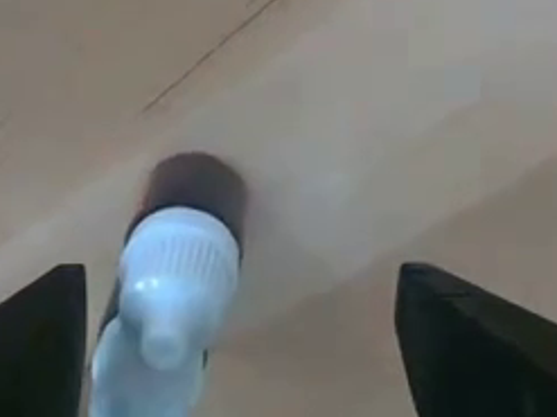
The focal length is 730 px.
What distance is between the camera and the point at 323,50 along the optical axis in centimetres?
12.5

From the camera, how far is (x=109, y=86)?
127 mm

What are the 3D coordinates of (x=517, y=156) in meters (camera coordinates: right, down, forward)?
(0.041, -0.009, 0.133)

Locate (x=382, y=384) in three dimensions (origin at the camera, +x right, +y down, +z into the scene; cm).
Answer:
(2.0, 3.5, 15.3)

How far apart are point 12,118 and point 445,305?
82mm

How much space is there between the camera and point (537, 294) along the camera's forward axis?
0.14m

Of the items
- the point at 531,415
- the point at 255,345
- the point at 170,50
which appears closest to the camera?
the point at 531,415

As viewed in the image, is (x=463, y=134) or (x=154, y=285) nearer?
(x=154, y=285)

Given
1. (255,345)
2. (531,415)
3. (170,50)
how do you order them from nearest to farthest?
(531,415) < (170,50) < (255,345)

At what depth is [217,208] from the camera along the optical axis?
0.14 metres

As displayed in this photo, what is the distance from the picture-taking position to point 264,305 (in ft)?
0.48

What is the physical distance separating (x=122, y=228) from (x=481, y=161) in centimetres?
6.6

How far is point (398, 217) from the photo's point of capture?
13.8cm

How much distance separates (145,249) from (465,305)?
1.67 inches

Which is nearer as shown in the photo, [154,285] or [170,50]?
[154,285]

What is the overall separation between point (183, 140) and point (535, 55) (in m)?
0.06

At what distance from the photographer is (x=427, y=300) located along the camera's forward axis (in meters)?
0.10

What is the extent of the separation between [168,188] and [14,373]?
6.8 cm

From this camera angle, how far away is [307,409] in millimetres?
155

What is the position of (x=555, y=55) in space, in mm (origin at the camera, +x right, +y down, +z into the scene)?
(45, -25, 126)

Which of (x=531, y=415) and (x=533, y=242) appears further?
(x=533, y=242)

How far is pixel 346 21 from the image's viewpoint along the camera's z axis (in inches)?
4.84

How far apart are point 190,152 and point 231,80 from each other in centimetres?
1.5
